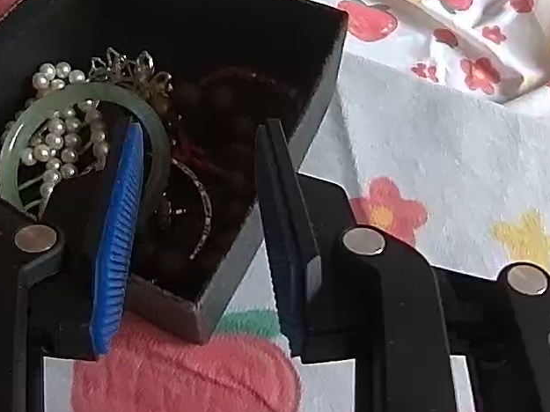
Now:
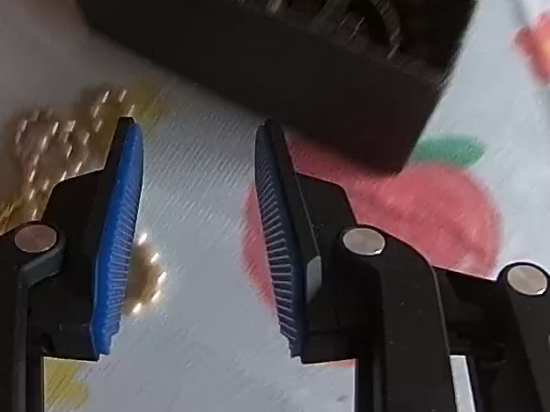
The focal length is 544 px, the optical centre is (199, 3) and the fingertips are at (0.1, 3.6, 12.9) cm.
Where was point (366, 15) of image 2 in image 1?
[187, 200]
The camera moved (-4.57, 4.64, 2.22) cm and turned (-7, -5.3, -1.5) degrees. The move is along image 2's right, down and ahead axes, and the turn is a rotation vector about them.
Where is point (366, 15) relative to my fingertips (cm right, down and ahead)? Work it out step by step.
Same point in image 1: (187, 200)
Lens distortion: small
Corrected for the turn = (187, 200) rotated by (7, 5.3, 1.5) degrees = (233, 128)
Disparity in x = 233 - 366 = -133 px
Pixels from centre = 233 - 199 = 34 px
Depth = (focal length * move right - pixels from centre * move ahead) / disparity = (544 * (-4.57) - 34 * 2.22) / (-133) = (-2486.08 - 75.48) / (-133) = -2561.56 / (-133) = 19.3 cm
Right of the camera ~ 6.1 cm
Down from the camera ~ 0.5 cm
From the fingertips = (right, down, depth) - fingertips = (6.1, 0.5, 19.3) - (0.1, 3.6, 12.9) = (6.0, -3.1, 6.4) cm
Is that point where the fingertips would close? no
